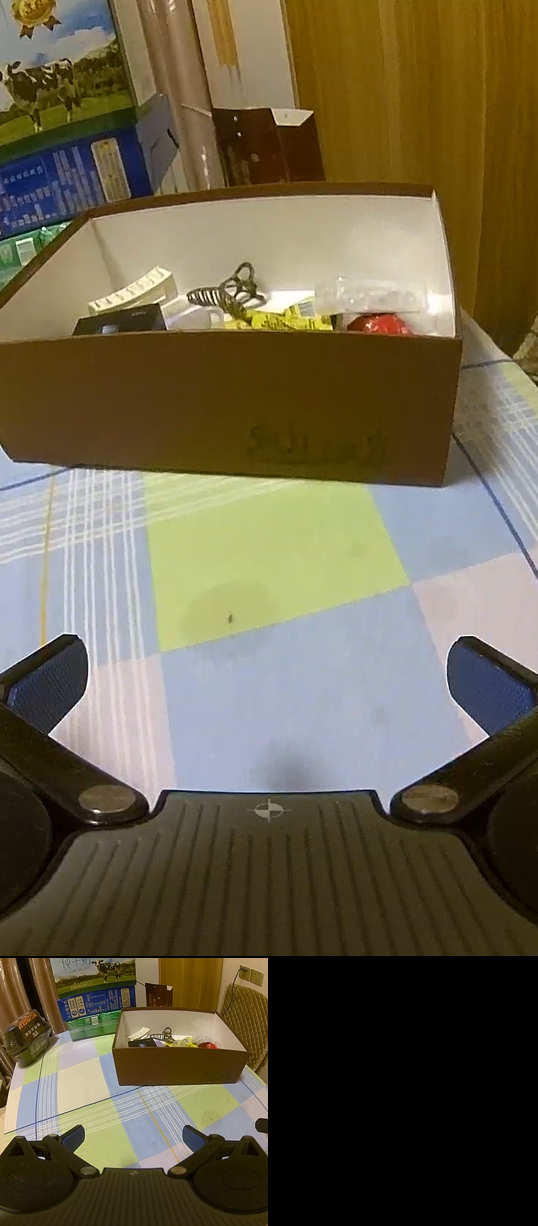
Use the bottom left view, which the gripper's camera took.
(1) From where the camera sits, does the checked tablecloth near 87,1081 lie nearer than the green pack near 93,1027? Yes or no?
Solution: Yes.
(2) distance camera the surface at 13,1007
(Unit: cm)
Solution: That's 90.1 cm.
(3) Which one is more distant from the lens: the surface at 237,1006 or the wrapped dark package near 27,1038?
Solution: The surface at 237,1006.
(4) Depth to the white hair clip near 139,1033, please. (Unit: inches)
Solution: I'd say 19.2 in.
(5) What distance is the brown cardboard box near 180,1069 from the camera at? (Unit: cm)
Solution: The depth is 35.2 cm.
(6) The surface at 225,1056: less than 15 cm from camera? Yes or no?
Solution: No.
